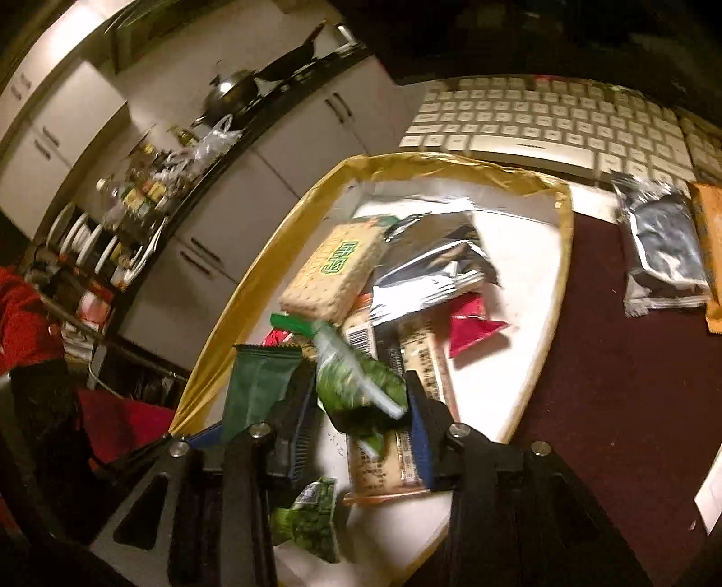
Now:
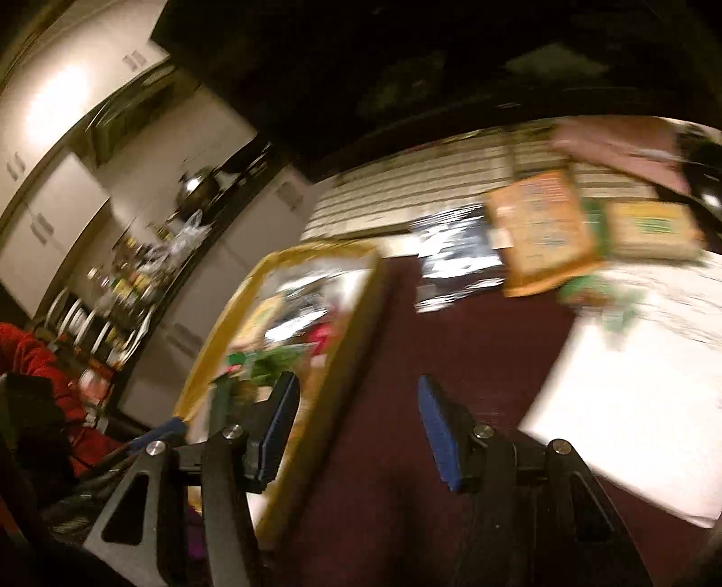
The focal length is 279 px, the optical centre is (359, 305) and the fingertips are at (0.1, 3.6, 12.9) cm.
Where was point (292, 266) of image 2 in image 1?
[385, 180]
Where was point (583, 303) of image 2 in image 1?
out of view
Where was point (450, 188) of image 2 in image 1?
[627, 147]
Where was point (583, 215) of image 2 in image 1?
out of view
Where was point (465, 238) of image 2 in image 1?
[671, 229]
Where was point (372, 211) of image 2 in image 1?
[518, 134]
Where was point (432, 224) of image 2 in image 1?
[630, 189]
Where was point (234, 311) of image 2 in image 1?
[289, 235]
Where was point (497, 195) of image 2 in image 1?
[705, 194]
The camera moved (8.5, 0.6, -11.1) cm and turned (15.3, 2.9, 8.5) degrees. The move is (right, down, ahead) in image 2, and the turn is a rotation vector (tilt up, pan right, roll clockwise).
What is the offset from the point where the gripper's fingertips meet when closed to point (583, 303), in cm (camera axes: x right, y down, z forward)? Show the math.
Match in image 1: out of view, so can't triangulate
Depth ≈ 13.9 cm
Right of the camera ≈ 14.8 cm
Down from the camera ≈ -0.1 cm
Offset = (right, down, depth) - fingertips = (14.8, -0.1, 13.9) - (0.1, 3.6, 12.9) = (14.7, -3.7, 1.0) cm
Between the fingers? no
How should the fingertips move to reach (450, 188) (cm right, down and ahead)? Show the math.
Match in image 1: (627, 147)
Lens distortion: too large to triangulate
Depth ≈ 25.3 cm
Right of the camera ≈ 9.2 cm
Down from the camera ≈ -11.7 cm
Offset = (right, down, depth) - fingertips = (9.2, -11.7, 25.3) - (0.1, 3.6, 12.9) = (9.1, -15.3, 12.4) cm
Between the fingers? no
